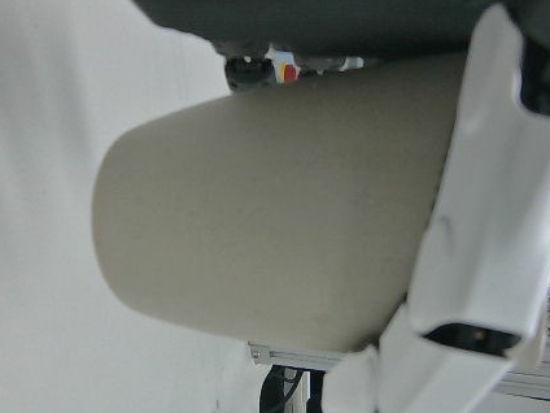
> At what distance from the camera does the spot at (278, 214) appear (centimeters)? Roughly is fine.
Relative to the camera, the spot at (278, 214) sits at a depth of 11 cm.
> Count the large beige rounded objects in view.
One.
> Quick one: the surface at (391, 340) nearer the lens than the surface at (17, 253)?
yes
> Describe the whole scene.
A large, smooth beige object with a rounded end fills the middle of the view, in front of a pale background. White and dark mechanical parts surround it at the right and top. A small patch of red and yellow shows behind its upper edge, and metal framing is visible near the bottom.
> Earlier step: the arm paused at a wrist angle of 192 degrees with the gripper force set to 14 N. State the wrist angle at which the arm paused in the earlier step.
The arm paused at a wrist angle of 192 degrees.
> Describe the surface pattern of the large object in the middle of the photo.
It is plain and matte, with no obvious printed pattern.
